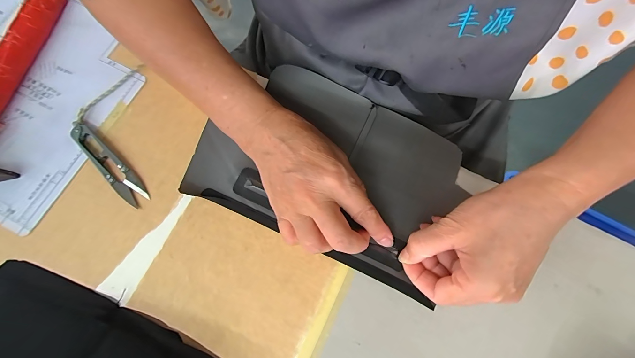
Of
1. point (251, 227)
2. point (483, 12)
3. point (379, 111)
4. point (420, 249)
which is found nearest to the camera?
point (483, 12)

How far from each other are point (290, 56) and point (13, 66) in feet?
0.922

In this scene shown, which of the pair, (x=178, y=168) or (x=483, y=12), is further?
(x=178, y=168)

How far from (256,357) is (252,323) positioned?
2.7cm

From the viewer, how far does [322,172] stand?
0.223 metres

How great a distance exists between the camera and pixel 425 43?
19.7cm

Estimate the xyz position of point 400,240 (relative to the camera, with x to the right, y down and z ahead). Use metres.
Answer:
(0.079, 0.059, 0.266)

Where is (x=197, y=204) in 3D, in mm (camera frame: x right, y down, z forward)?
(-117, 24, 272)

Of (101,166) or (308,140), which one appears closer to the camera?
(308,140)

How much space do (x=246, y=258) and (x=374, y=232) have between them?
0.121 metres

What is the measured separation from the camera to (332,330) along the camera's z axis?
0.247 meters

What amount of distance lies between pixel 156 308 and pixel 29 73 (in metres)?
0.281

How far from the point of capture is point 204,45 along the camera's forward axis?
0.824ft

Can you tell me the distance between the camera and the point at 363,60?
0.733 ft

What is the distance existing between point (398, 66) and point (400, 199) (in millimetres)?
128

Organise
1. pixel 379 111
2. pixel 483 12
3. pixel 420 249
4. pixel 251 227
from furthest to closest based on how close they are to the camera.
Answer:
pixel 379 111, pixel 251 227, pixel 420 249, pixel 483 12

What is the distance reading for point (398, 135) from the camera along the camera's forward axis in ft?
0.969

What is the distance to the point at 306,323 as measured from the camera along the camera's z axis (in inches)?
9.76

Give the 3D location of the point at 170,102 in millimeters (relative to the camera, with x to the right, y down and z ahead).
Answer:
(-158, -82, 300)

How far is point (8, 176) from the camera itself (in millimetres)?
265

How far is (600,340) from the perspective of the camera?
24.6 cm

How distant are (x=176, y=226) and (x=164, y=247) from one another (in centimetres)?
2.2

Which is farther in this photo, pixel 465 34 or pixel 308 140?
pixel 308 140
